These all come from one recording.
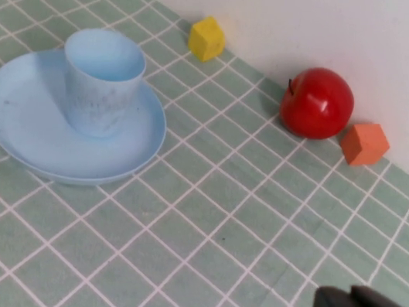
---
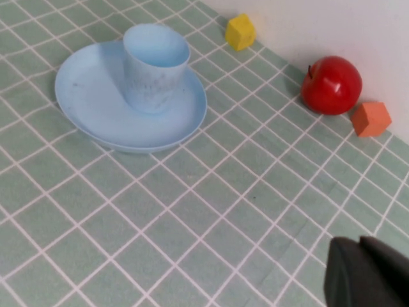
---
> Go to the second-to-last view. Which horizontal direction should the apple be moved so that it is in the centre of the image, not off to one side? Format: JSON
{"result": "left"}
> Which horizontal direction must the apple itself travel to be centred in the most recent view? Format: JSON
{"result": "left"}
